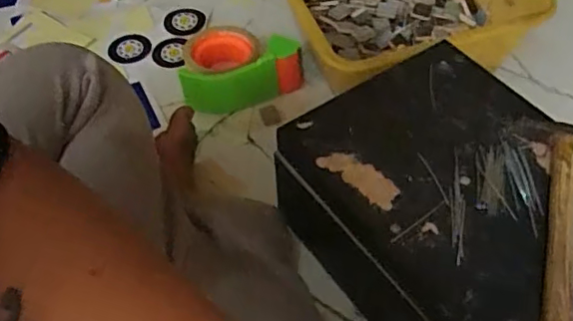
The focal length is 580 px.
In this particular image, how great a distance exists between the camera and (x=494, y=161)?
0.485 m

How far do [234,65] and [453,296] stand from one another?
0.407 metres

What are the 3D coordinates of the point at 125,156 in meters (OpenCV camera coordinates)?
(-0.130, -0.004, 0.471)

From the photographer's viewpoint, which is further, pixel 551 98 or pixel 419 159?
pixel 551 98

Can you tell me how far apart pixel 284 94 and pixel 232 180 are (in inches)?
5.20

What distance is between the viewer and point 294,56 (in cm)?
69.9

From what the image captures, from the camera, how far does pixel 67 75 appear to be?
481 mm

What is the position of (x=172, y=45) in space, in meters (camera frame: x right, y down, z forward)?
(-0.154, -0.155, 0.785)

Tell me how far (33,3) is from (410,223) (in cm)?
67.5

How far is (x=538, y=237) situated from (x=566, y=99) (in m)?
0.344

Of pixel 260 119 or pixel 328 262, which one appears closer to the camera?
pixel 328 262

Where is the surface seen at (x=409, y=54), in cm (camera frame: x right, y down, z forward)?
(12.4, -10.7, 58.7)

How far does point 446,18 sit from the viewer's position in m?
0.729

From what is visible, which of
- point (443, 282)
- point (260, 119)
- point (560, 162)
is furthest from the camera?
point (260, 119)

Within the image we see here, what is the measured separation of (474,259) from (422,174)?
0.085 metres

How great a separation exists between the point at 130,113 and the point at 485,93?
31.2 cm

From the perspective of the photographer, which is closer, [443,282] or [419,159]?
[443,282]

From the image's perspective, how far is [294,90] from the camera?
0.723 m

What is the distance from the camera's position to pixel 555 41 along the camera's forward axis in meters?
0.750

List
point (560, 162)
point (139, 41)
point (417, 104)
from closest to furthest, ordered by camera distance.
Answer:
point (560, 162)
point (417, 104)
point (139, 41)

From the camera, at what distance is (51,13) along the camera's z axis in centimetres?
83.8

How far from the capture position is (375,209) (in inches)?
18.29

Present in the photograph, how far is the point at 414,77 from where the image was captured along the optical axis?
1.819 feet
